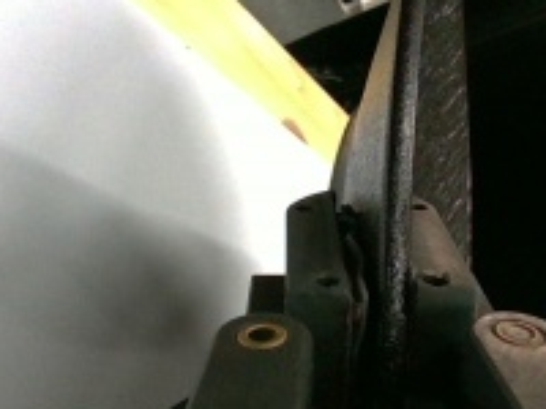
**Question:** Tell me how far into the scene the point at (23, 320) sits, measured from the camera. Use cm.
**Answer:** around 17.4 cm

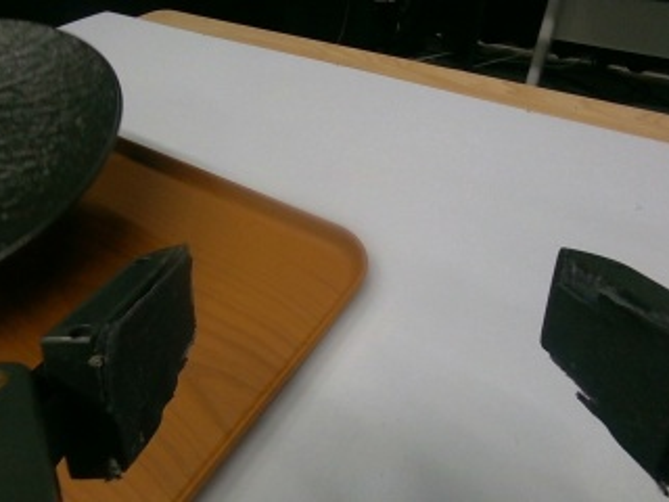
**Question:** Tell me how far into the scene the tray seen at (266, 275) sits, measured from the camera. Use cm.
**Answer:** around 26.5 cm

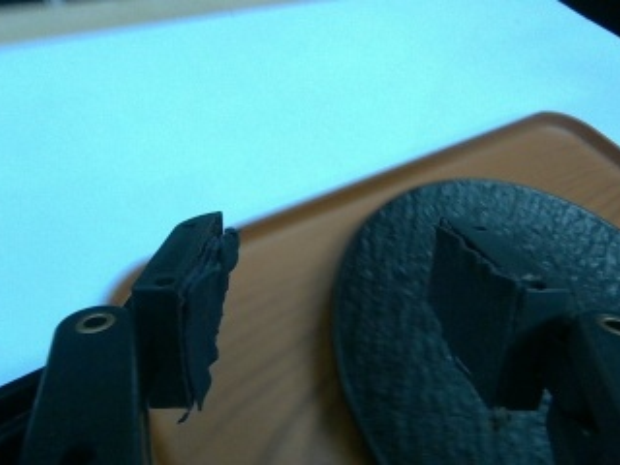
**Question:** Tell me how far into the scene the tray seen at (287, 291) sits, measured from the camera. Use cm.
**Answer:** around 21.9 cm

